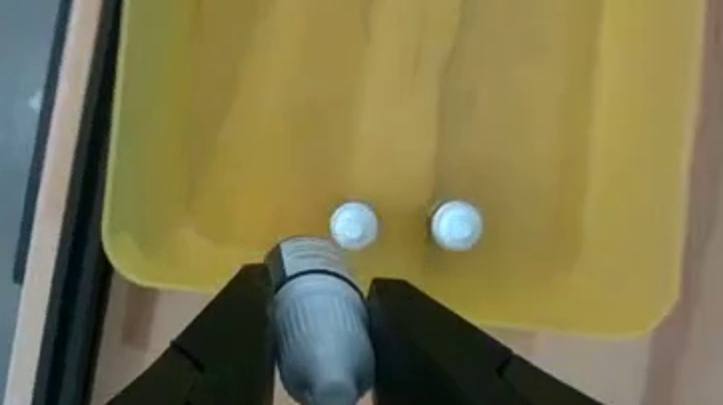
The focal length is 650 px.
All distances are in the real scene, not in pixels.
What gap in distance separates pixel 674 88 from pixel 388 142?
11.5 cm

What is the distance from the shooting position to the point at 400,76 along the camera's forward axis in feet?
0.912

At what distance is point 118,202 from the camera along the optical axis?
0.733 feet

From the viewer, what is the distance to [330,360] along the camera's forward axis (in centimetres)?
9.4

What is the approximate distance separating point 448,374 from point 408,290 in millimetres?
27

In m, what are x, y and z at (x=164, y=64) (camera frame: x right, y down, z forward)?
(-0.083, -0.058, 0.262)

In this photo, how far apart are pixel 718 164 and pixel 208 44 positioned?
214 mm

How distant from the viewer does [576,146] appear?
27.8 cm

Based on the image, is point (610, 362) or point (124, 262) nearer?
point (124, 262)

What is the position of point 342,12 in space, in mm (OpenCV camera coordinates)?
(-9, -82, 278)

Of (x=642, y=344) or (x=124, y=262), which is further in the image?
(x=642, y=344)

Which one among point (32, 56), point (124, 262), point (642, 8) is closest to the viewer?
point (124, 262)

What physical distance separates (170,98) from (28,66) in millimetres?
1035

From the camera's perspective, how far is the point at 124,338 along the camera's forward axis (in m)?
0.282

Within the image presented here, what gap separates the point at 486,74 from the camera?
0.911ft

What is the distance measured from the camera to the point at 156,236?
25.0 centimetres

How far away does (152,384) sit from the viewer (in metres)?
0.064
